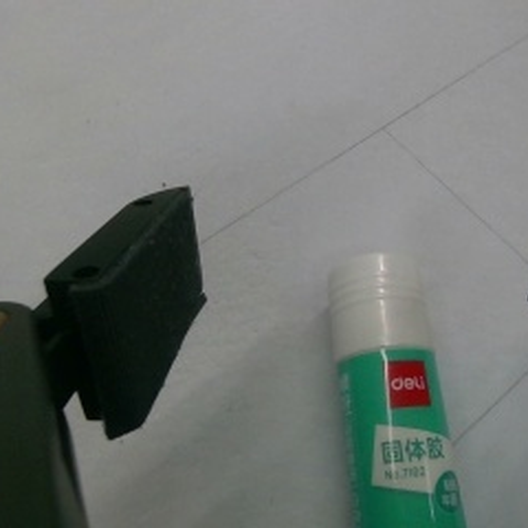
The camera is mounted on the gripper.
The width of the white cap at (377,302) is 0.022 m.
